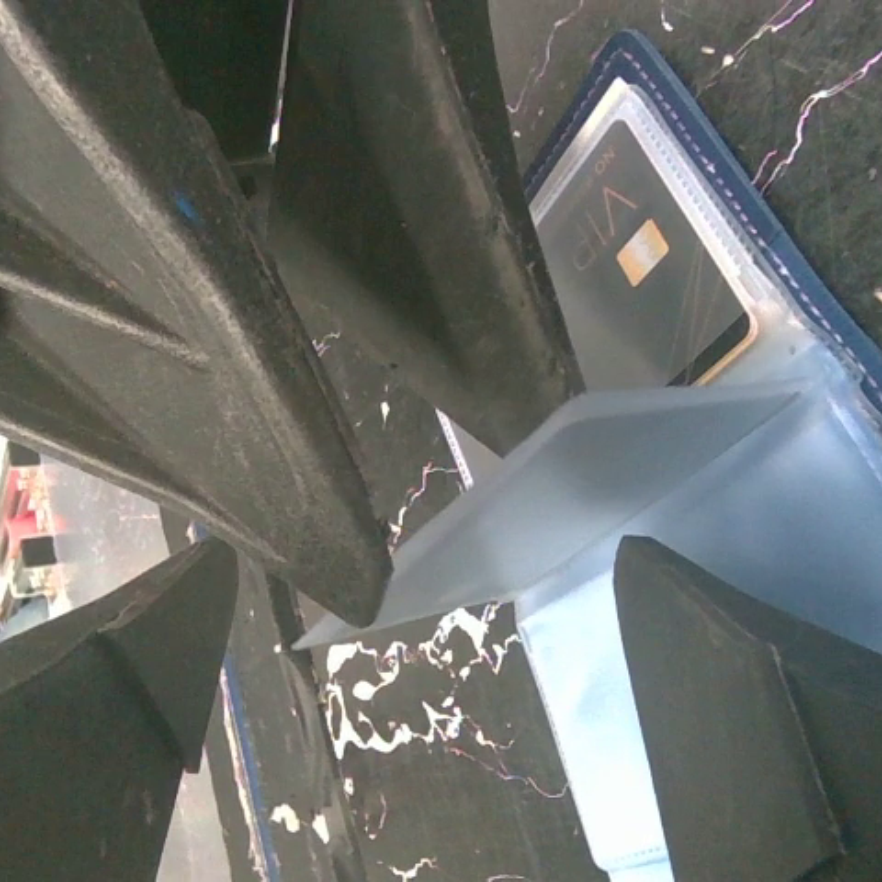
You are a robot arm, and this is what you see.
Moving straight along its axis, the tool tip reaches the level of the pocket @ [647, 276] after 0.047 m.
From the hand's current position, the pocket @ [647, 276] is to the right.
